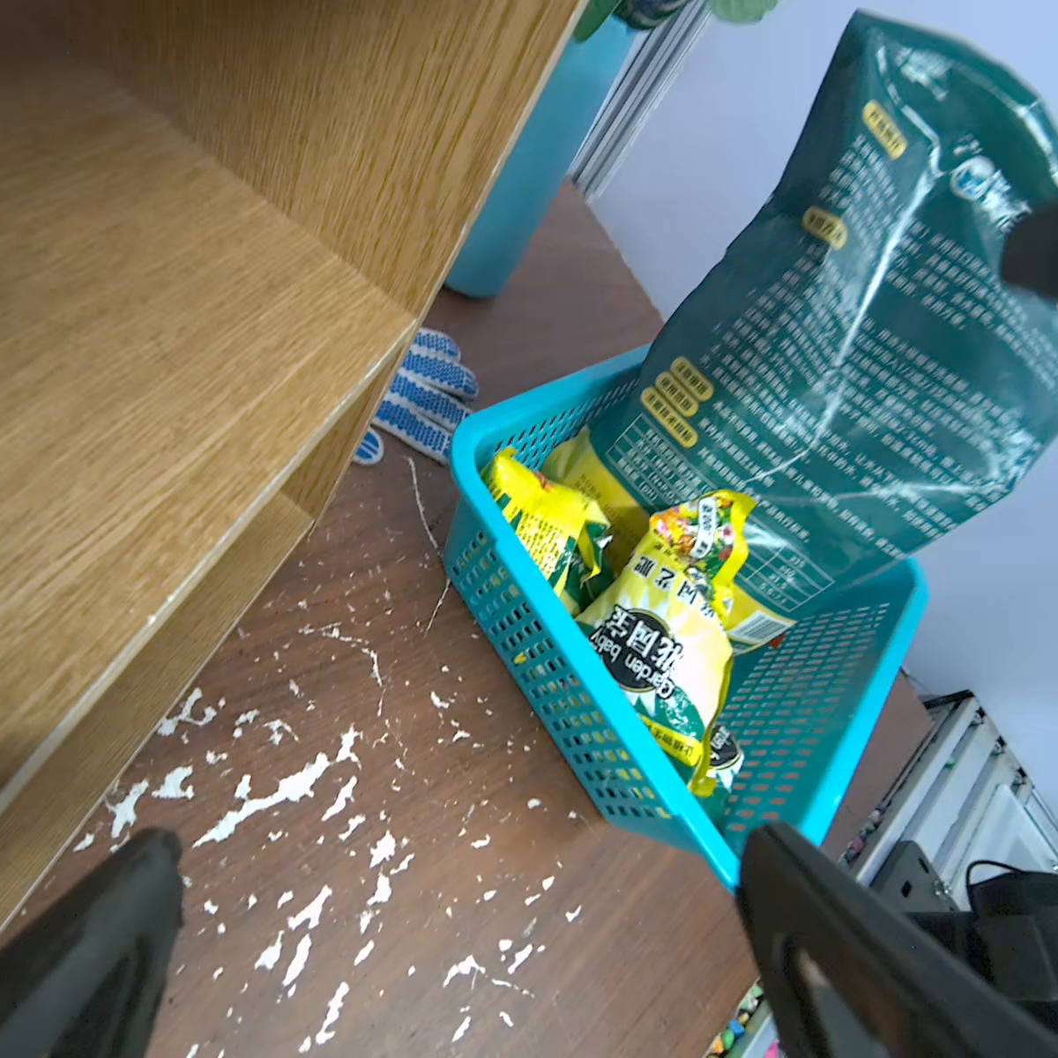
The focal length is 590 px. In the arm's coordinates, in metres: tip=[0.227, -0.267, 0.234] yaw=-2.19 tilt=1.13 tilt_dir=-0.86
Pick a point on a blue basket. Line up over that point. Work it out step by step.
Blue basket: at (806, 699)
Going straight down, the gripper lands at: (221, 919)
Error right in the picture: about 0.333 m
Error up in the picture: about 0.117 m
Picture right, in the arm's axes = (cos(yaw), sin(yaw)) = (cos(-2.19), sin(-2.19)) = (-0.580, -0.814)
Picture up, in the arm's axes = (-sin(yaw), cos(yaw)) = (0.814, -0.580)
Move = error right * picture right + error up * picture up = 0.333 * (-0.580, -0.814) + 0.117 * (0.814, -0.580) = (-0.098, -0.339) m
Goal = tip + move = (0.227, -0.267) + (-0.098, -0.339) = (0.129, -0.606) m
Length of the move = sqrt((-0.098)^2 + (-0.339)^2) = 0.353 m
Lined up before moving (within 0.02 m)? 0.353 >= 0.02, so no
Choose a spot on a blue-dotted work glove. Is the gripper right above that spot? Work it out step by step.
Blue-dotted work glove: at (423, 409)
Going straight down, the gripper lands at: (221, 919)
Error right in the picture: about 0.081 m
Error up in the picture: about 0.306 m
Picture right, in the arm's axes = (cos(yaw), sin(yaw)) = (cos(-2.19), sin(-2.19)) = (-0.580, -0.814)
Picture up, in the arm's axes = (-sin(yaw), cos(yaw)) = (0.814, -0.580)
Move = error right * picture right + error up * picture up = 0.081 * (-0.580, -0.814) + 0.306 * (0.814, -0.580) = (0.202, -0.243) m
Goal = tip + move = (0.227, -0.267) + (0.202, -0.243) = (0.429, -0.510) m
Length of the move = sqrt(0.202^2 + (-0.243)^2) = 0.316 m
Lined up (within 0.02 m)? 0.316 >= 0.02, so no
